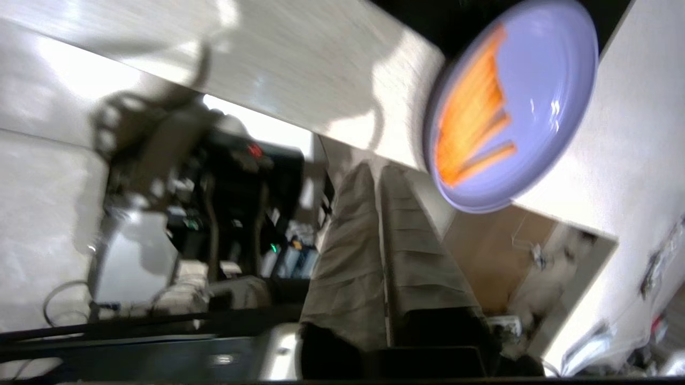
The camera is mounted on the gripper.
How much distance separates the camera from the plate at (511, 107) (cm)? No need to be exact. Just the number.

36

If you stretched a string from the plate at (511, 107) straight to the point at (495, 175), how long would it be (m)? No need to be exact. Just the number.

0.07

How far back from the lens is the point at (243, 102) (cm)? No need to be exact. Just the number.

25

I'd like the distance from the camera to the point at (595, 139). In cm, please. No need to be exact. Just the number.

48

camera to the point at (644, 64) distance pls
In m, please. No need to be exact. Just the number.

0.46

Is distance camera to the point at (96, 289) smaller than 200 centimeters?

yes

